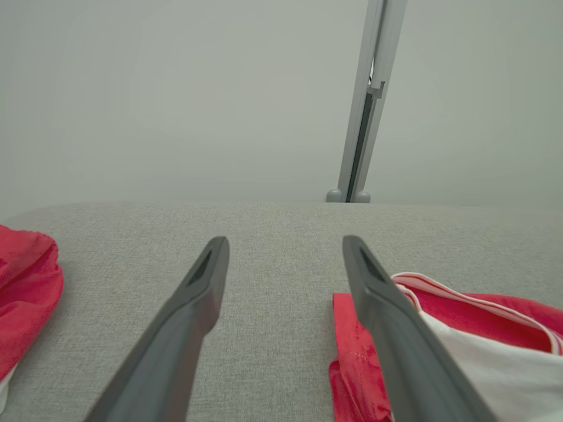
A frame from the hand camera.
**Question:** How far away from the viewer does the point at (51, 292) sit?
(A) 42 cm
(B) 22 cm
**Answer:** (B) 22 cm

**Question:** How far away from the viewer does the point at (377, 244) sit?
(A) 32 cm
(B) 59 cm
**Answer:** (A) 32 cm

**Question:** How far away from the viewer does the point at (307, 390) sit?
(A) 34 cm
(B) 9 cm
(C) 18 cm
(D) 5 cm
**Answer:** (C) 18 cm

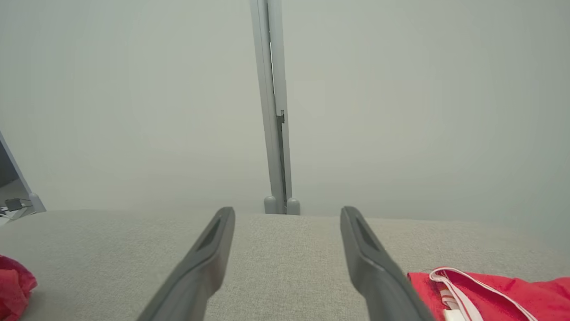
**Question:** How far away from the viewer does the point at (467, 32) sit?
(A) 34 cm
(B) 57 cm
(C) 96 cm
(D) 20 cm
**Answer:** (B) 57 cm

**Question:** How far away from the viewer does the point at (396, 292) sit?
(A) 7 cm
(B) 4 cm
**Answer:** (A) 7 cm

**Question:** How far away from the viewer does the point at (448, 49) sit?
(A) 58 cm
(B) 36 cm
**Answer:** (A) 58 cm

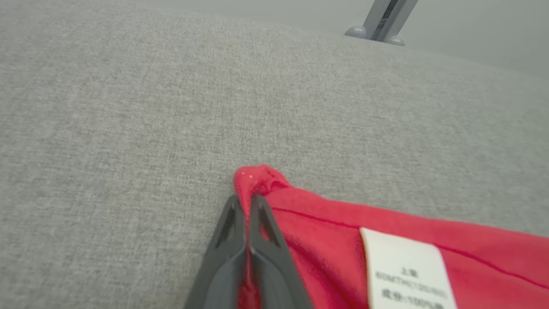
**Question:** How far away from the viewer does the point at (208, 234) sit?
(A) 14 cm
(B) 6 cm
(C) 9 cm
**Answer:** (C) 9 cm

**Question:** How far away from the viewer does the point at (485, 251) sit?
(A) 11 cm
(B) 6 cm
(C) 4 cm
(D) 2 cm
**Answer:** (A) 11 cm

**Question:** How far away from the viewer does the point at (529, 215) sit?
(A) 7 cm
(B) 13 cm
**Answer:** (B) 13 cm

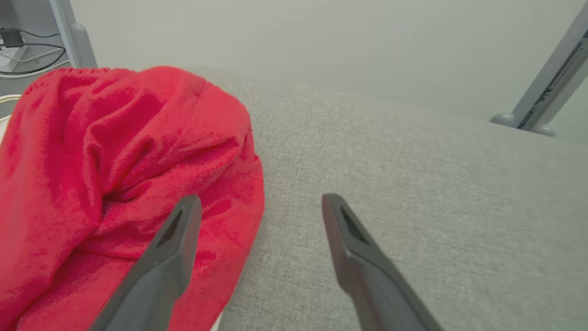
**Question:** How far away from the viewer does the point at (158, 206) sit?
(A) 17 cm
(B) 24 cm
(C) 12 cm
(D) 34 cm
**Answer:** (C) 12 cm

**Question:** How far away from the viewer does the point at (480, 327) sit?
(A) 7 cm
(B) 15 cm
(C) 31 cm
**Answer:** (B) 15 cm

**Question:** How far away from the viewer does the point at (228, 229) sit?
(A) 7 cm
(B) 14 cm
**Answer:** (B) 14 cm

